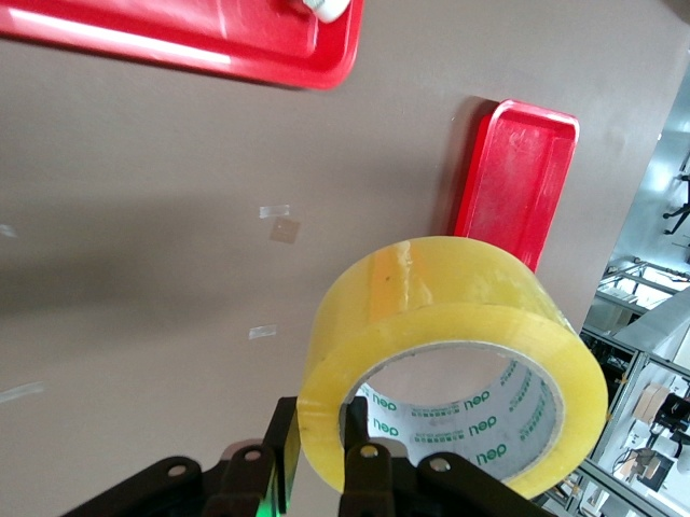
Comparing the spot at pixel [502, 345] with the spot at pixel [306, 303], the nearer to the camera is the spot at pixel [502, 345].
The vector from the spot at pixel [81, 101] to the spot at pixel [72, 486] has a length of 32.9cm.
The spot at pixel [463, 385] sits 82.3cm from the camera.
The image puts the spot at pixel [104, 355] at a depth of 34.7cm.
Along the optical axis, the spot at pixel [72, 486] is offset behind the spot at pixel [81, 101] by 9.5cm.
